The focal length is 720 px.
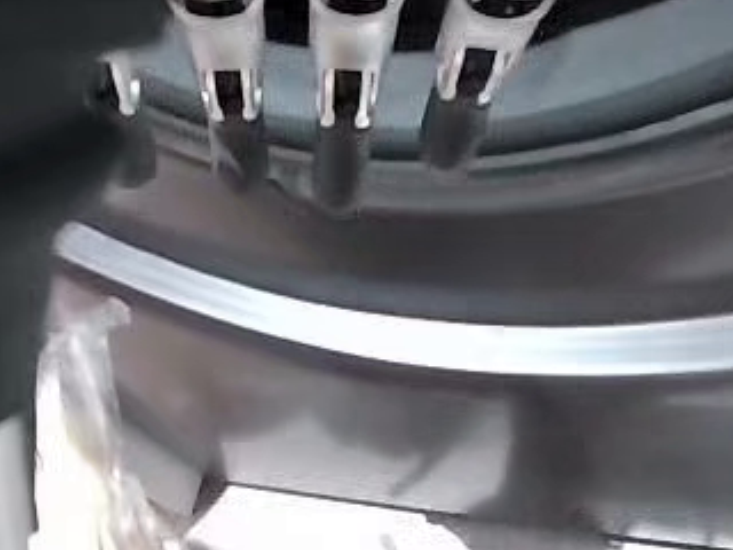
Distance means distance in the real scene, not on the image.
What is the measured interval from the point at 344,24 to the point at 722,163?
0.370 feet

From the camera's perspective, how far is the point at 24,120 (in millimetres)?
54

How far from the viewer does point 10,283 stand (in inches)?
2.26

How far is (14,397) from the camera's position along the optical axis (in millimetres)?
63

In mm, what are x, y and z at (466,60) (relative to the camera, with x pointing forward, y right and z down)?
(146, 18, -39)

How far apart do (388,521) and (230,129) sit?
35.8 centimetres

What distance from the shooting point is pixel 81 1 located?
2.14 inches

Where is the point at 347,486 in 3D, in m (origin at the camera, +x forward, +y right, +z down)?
(0.441, -0.012, 0.132)

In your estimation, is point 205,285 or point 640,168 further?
point 205,285

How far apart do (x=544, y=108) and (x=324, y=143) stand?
72 mm

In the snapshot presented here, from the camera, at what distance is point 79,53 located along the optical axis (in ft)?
0.184

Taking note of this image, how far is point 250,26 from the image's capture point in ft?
0.446

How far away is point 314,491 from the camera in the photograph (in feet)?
1.510

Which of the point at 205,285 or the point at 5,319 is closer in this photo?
the point at 5,319

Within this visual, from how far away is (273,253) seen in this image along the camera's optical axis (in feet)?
0.848

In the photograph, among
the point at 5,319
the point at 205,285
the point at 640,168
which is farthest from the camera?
the point at 205,285

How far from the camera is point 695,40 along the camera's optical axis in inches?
7.68

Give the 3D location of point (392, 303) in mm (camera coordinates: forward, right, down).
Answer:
(263, 9, 11)

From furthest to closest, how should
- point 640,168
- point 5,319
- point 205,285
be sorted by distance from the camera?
point 205,285 → point 640,168 → point 5,319

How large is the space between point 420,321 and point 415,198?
2.16 inches

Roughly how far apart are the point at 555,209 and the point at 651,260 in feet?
0.105

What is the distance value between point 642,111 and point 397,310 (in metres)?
0.100
